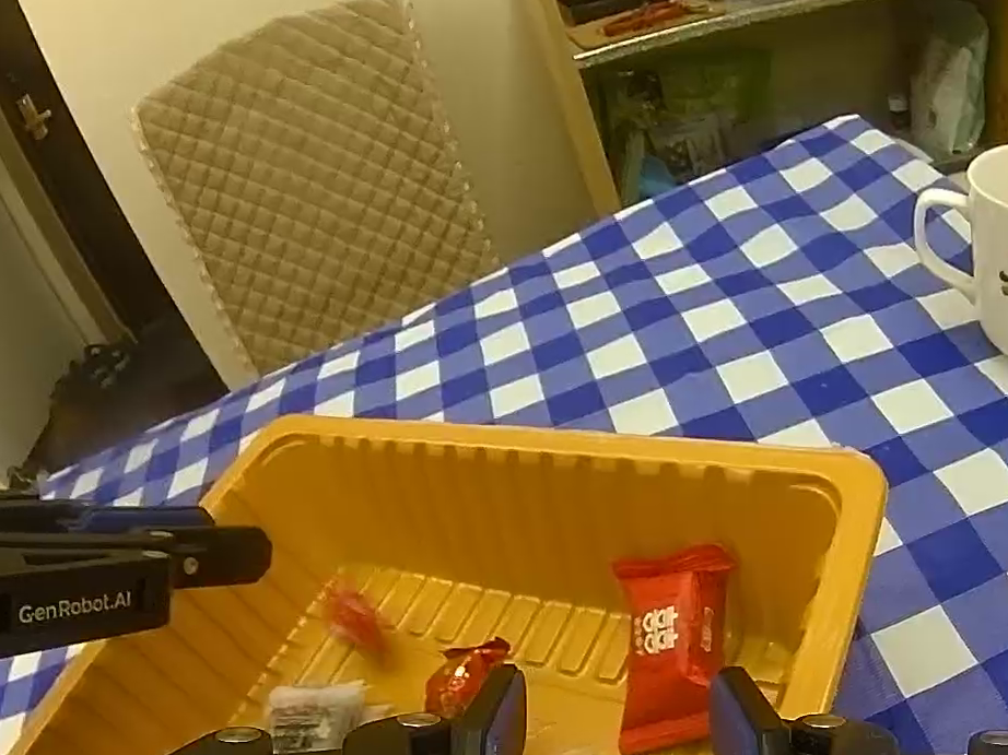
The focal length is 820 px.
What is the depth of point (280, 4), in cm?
98.6
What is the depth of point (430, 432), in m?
0.31
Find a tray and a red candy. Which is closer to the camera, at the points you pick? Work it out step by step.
Tray: pixel (469, 529), depth ~ 31.9 cm
Red candy: pixel (676, 593), depth ~ 25.9 cm
Compare the depths: 25.9 < 31.9
Closer to the camera: red candy
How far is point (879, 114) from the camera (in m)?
1.18
